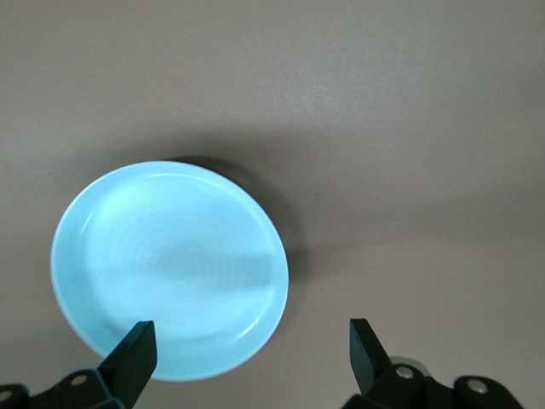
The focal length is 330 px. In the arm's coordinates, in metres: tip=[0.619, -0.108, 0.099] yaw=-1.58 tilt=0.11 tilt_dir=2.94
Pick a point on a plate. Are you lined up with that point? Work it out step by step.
Plate: at (171, 269)
Spot straight below the gripper: (262, 250)
Error right in the image ≈ -0.077 m
Error up in the image ≈ -0.019 m
Image right, in the arm's axes = (cos(yaw), sin(yaw)) = (cos(-1.58), sin(-1.58)) = (-0.009, -1.000)
Image up, in the arm's axes = (-sin(yaw), cos(yaw)) = (1.000, -0.009)
Move = error right × image right + error up × image up = -0.077 × (-0.009, -1.000) + (-0.019) × (1.000, -0.009) = (-0.018, 0.077) m
Goal = tip + move = (0.619, -0.108) + (-0.018, 0.077) = (0.601, -0.031) m
Distance to move = √((-0.018)² + 0.077²) = 0.079 m
Lined up (within 0.02 m)? 0.079 ≥ 0.02, so no
